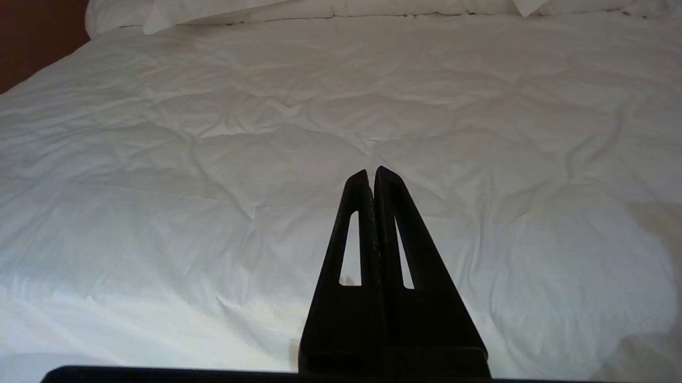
> Not the pixel distance, the real one: how far is point <176, 291> from point <37, 182>? [millimeters] Digits only.
318
> Not the pixel distance, the real one: how far is point <249, 302> from point <607, 65>? [millimeters] Digits only.
928
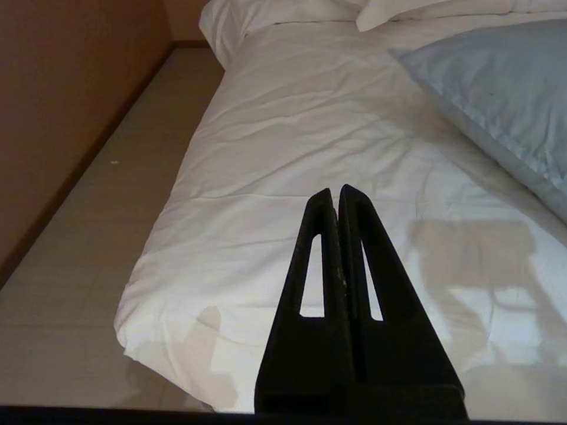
> Not the pixel distance, the real one: how far is point <130, 363> from point <479, 334>? [millimeters] Digits only.
958
> Not the pixel distance, the real one: how far is point <546, 131> from point <19, 87>? [millimeters] Digits only.
1489
